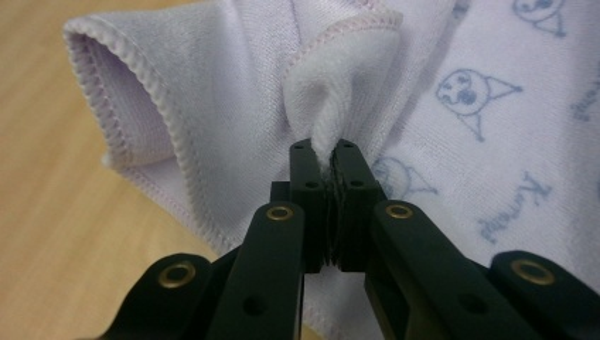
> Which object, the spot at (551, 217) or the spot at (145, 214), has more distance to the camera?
the spot at (145, 214)
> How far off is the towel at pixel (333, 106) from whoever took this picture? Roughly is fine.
10 cm
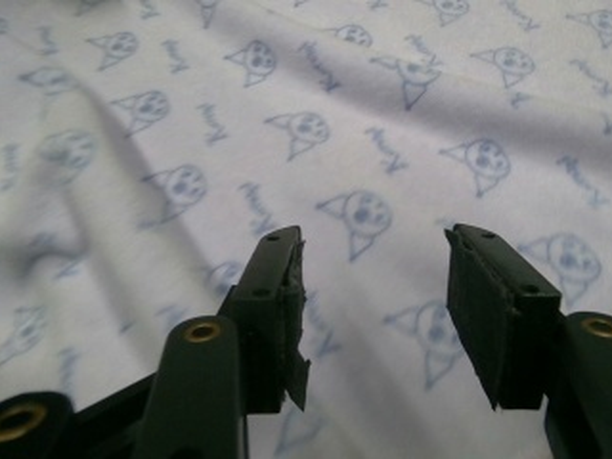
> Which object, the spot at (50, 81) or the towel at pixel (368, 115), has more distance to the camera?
the spot at (50, 81)
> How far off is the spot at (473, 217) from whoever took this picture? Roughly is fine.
17 cm
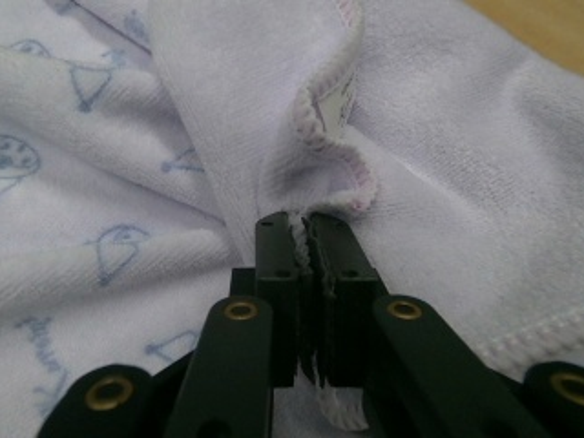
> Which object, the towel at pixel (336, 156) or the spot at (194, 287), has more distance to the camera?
the towel at pixel (336, 156)
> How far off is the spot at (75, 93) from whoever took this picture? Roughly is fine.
14 cm
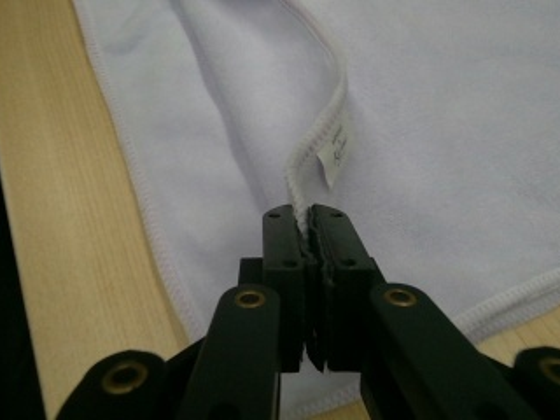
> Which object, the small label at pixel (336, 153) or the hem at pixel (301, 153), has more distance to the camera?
the small label
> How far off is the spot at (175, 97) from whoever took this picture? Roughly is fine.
19 cm
